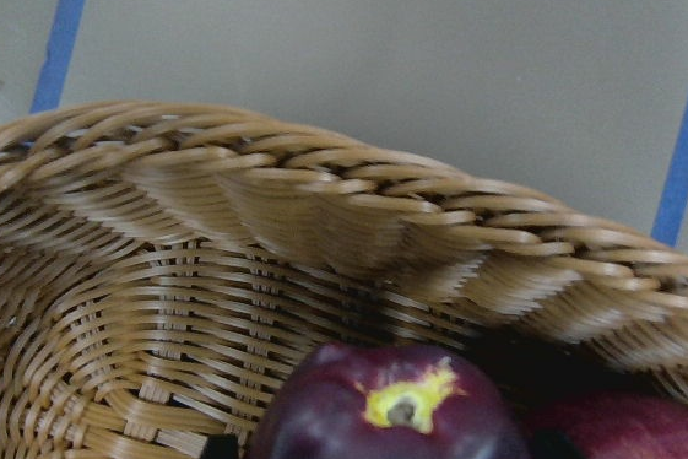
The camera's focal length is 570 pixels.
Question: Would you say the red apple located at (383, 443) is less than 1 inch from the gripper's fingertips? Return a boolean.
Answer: False

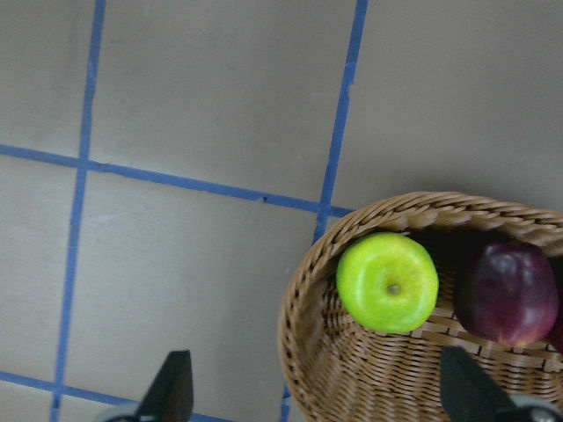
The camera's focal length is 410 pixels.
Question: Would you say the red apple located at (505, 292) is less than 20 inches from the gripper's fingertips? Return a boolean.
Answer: True

